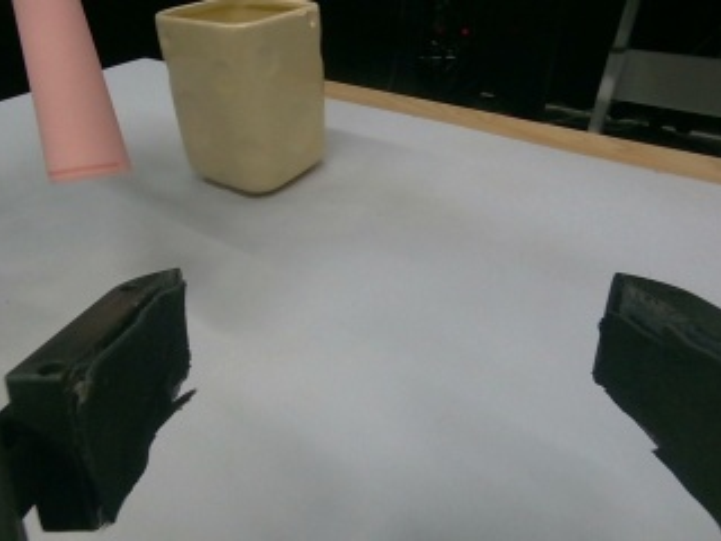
Prompt: Check whether the distance from the camera to the cup at pixel (251, 93) is below 0.4 m. Reply YES or NO.
Response: YES

Prompt: Let me know the depth of the spot at pixel (528, 327).
Response: 0.237 m

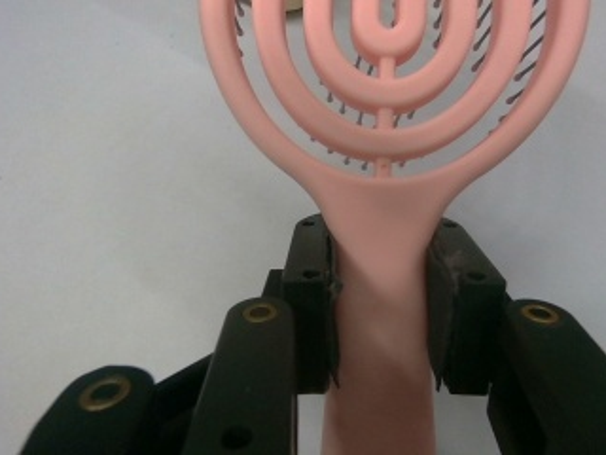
Prompt: Check whether the distance from the camera to the pink handle at pixel (379, 313) is below 0.04 m. Reply YES or NO.
Response: NO

Prompt: Let me know the depth of the spot at pixel (485, 309).
Response: 0.060 m

